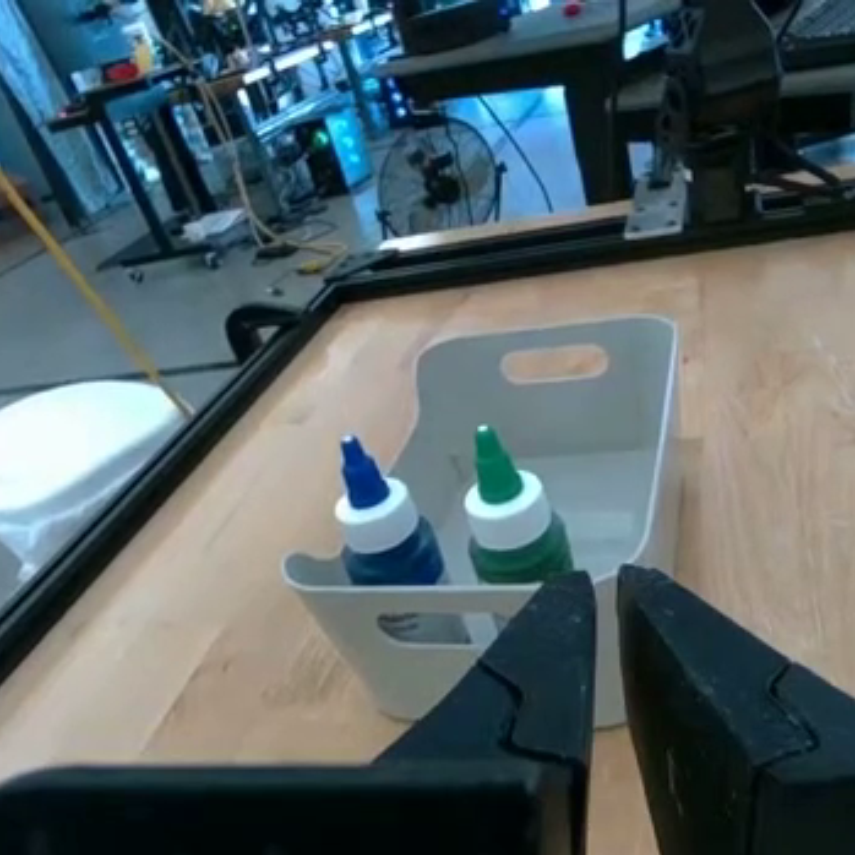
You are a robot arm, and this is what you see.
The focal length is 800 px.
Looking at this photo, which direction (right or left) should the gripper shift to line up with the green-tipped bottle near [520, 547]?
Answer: left
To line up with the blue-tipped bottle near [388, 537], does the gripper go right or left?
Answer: left
